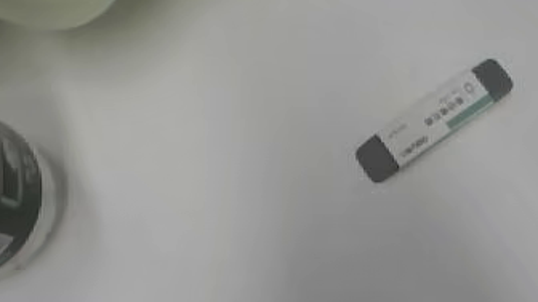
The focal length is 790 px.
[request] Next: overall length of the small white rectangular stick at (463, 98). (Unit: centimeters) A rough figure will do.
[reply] 7
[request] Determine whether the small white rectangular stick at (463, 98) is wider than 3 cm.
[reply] nope
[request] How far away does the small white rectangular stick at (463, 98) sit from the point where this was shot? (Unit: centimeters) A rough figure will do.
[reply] 30
